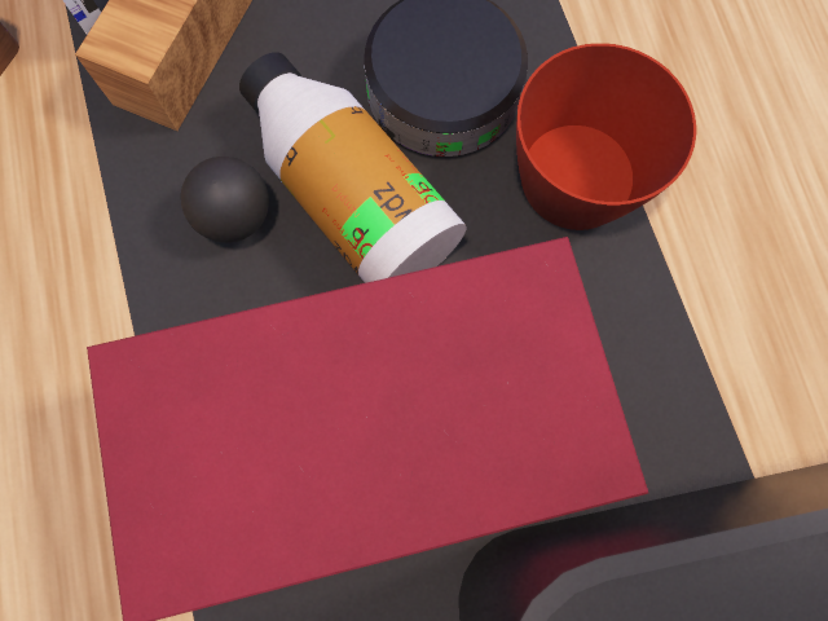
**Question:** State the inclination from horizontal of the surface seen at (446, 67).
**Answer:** 0°

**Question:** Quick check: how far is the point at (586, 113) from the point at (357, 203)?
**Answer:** 6 inches

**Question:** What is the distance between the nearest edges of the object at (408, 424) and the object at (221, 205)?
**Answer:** 2 inches

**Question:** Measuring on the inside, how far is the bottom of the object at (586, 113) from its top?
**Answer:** 2 inches

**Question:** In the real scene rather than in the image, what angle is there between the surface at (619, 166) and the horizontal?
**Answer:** 0°

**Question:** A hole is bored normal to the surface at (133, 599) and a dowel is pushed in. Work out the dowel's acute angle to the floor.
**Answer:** 90°

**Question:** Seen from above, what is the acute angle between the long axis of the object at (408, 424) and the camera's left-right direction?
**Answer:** 14°

